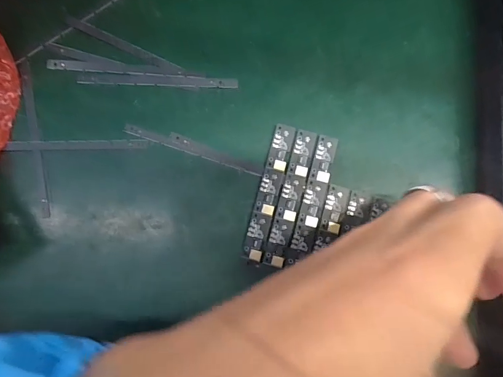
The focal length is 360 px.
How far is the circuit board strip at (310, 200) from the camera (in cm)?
19.5
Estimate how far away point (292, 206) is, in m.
0.193
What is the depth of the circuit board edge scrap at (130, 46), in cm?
21.5
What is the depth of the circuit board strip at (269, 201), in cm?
19.6
